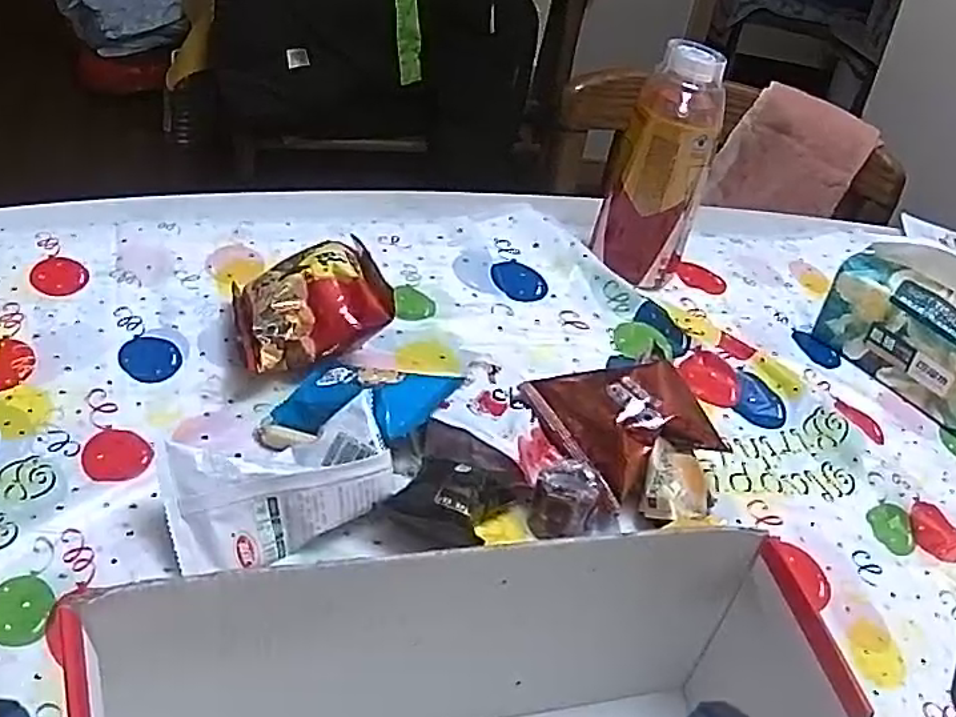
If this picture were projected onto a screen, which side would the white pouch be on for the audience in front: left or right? left
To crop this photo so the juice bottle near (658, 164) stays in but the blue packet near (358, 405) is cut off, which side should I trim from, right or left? left
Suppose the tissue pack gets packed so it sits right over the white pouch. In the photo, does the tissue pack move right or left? left
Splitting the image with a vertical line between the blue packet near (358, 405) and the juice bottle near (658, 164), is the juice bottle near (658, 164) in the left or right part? right
